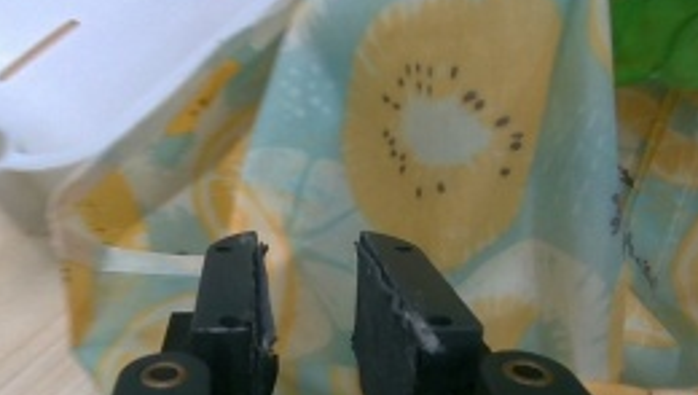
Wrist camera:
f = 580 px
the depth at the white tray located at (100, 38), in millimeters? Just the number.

198

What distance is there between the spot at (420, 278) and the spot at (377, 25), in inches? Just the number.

2.6

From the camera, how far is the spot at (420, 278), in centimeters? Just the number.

8.6

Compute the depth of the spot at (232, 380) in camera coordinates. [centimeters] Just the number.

7.1

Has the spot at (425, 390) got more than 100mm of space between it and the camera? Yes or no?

no

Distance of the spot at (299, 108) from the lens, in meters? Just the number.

0.133

